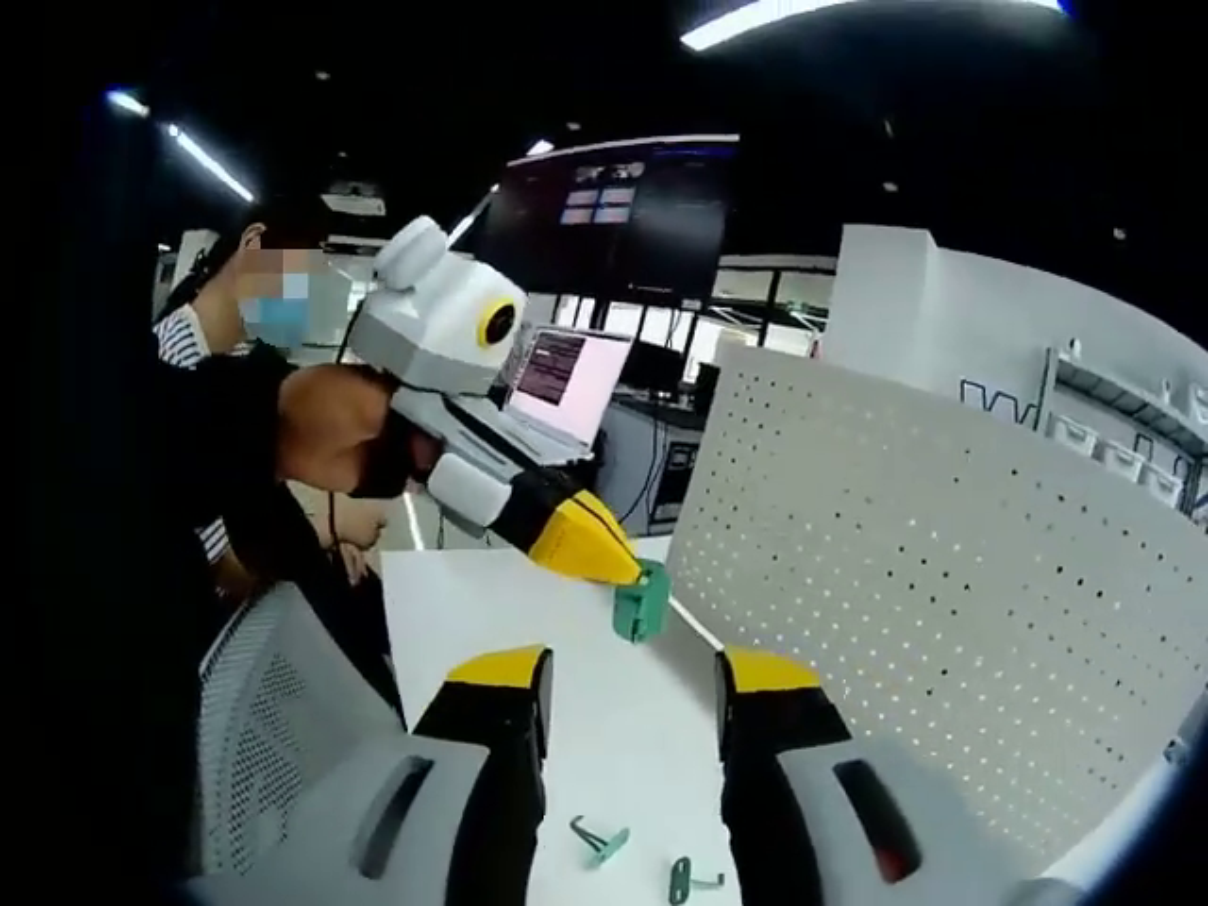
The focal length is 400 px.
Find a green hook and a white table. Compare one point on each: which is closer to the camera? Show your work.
Green hook: at (640, 601), depth ~ 17.3 cm
White table: at (567, 746), depth ~ 28.7 cm
Depths: 17.3 < 28.7
Closer: green hook
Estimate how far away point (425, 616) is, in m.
0.396
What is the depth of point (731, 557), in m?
0.469
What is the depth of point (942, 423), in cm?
26.6
